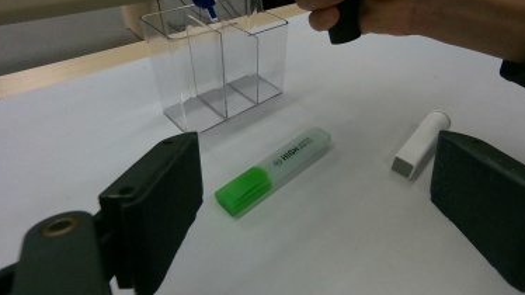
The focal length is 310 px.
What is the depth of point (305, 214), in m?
0.238
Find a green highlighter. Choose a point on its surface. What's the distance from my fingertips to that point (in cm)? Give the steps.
Where the fingertips would meet: pixel (319, 146), depth ≈ 11.4 cm
Green highlighter: pixel (270, 174), depth ≈ 24.9 cm
Forward = object depth - fingertip depth = 24.9 - 11.4 = 13.5 cm
Right of the fingertips ≈ -2.8 cm
Down from the fingertips ≈ 3.2 cm
Distance = √(forward² + right² + down²) = √(13.5² + (-2.8)² + 3.2²) = 14.2 cm
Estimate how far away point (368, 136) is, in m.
0.315
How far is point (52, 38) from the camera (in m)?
1.853
